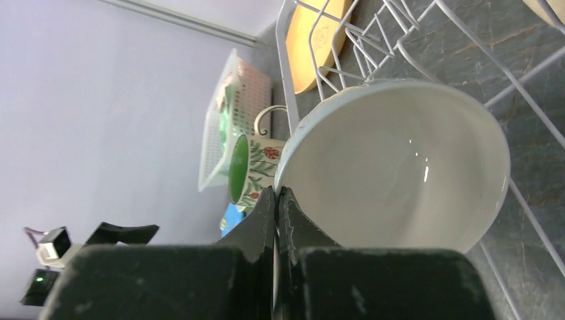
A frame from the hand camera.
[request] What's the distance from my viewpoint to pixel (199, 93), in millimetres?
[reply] Pixel (199, 93) sits about 948 millimetres away.
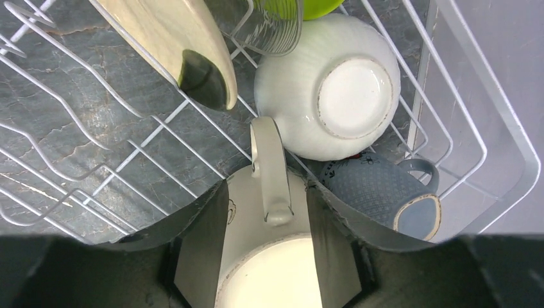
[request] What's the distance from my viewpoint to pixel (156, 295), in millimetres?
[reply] Pixel (156, 295) sits about 61 millimetres away.
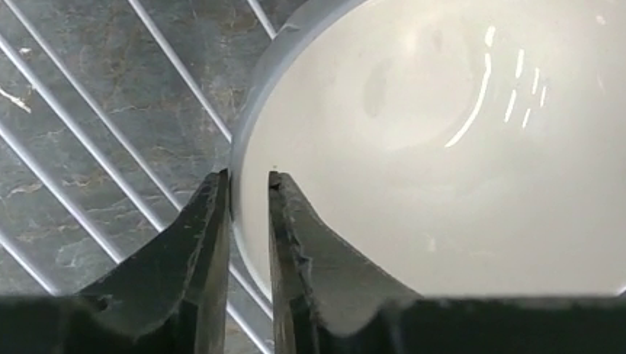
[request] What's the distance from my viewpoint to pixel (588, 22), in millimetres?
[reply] Pixel (588, 22) sits about 156 millimetres away.
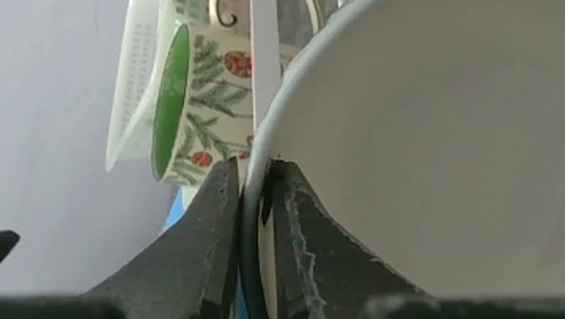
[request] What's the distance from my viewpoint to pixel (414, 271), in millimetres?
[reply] Pixel (414, 271) sits about 168 millimetres away.
